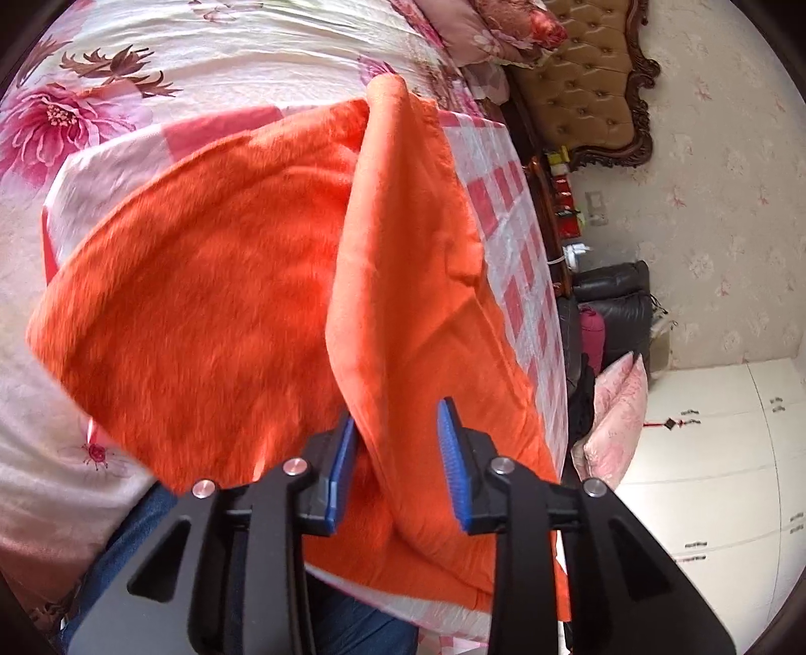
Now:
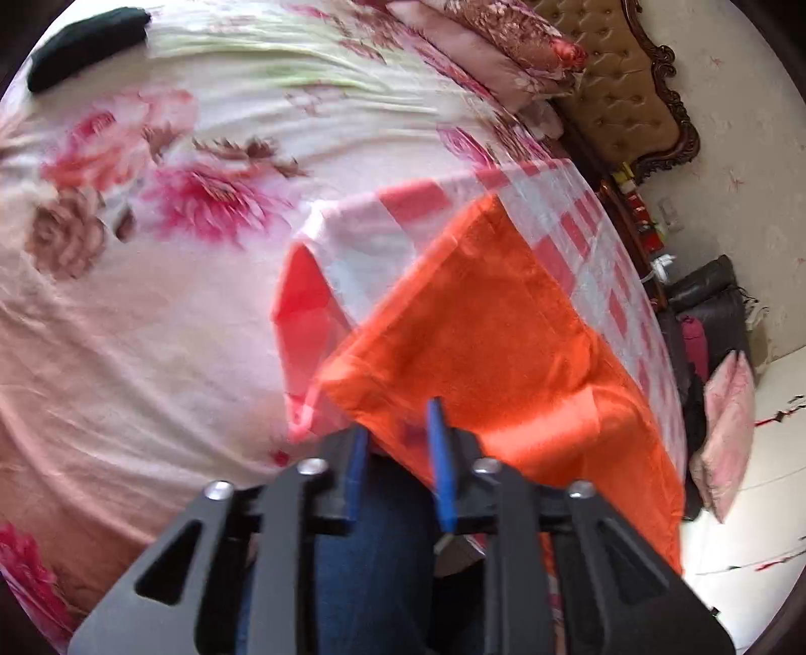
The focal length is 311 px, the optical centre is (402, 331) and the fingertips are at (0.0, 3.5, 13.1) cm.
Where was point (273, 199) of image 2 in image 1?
[117, 123]
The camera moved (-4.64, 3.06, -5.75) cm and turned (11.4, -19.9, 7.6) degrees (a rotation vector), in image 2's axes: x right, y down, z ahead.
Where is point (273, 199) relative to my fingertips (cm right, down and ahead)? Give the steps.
In image 1: (117, 123)
Lens distortion: too large to triangulate
Depth by eye ≈ 25.6 cm
Right of the camera ≈ -12.2 cm
Down from the camera ≈ -12.4 cm
From the fingertips = (right, down, depth) - fingertips = (-12.2, -12.4, 25.6) - (0.0, 3.5, 13.1) = (-12.2, -15.9, 12.5) cm
Would the fingertips close on that exact spot? no
